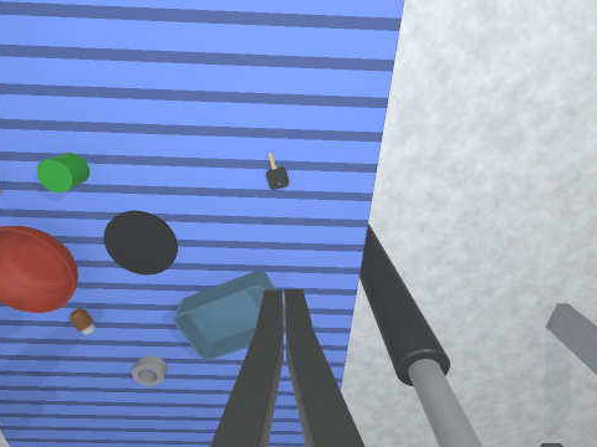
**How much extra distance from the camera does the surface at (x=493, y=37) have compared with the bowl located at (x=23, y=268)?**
524 millimeters.

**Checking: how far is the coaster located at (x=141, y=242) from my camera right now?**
423 millimeters.

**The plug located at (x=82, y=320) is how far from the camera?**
457 millimeters.

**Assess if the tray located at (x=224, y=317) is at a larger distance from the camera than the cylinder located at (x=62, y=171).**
Yes.

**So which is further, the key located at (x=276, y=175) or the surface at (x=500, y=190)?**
The surface at (x=500, y=190).

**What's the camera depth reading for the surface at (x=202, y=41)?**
330 millimeters.

